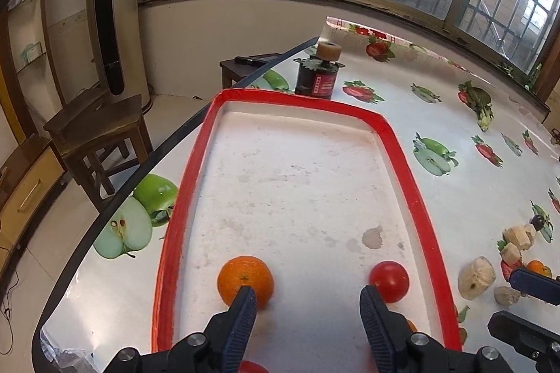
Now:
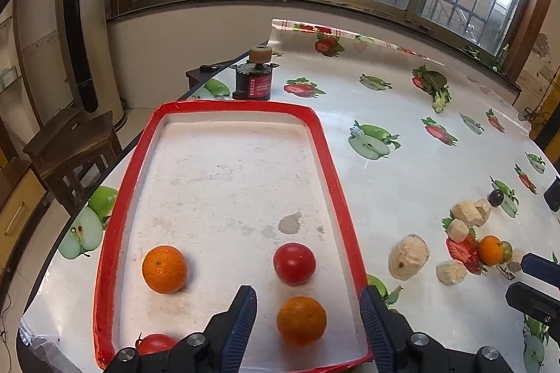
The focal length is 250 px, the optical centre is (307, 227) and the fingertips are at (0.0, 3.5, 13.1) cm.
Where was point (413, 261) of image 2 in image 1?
[484, 283]
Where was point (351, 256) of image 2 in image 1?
[435, 277]
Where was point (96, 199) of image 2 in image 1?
[144, 189]
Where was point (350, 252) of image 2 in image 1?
[434, 273]
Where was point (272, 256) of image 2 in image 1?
[362, 272]
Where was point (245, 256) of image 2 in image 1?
[332, 271]
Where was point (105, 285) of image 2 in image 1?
[166, 298]
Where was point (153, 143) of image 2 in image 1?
[213, 132]
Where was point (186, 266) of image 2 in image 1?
[273, 281]
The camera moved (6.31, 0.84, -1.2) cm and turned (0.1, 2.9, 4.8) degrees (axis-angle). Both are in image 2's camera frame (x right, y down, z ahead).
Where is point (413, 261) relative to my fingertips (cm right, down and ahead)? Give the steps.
In image 1: (484, 283)
Lens distortion: too large to triangulate
Depth ≈ 20.1 cm
Right of the camera ≈ 9.1 cm
Down from the camera ≈ 2.9 cm
From the fingertips = (right, down, depth) - fingertips = (9.1, 2.9, 20.1) - (0.0, 3.5, 13.1) = (9.1, -0.6, 7.0) cm
Is that point where the fingertips would close? no
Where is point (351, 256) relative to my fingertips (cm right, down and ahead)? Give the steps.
In image 1: (435, 277)
Lens distortion: too large to triangulate
Depth ≈ 20.2 cm
Right of the camera = (x - centre x) × depth / focal length = (351 - 307) × 20.2 / 250 = 3.6 cm
Down from the camera = (y - centre y) × depth / focal length = (256 - 227) × 20.2 / 250 = 2.3 cm
From the fingertips = (right, down, depth) - fingertips = (3.6, 2.3, 20.2) - (0.0, 3.5, 13.1) = (3.6, -1.2, 7.1) cm
Is that point where the fingertips would close? no
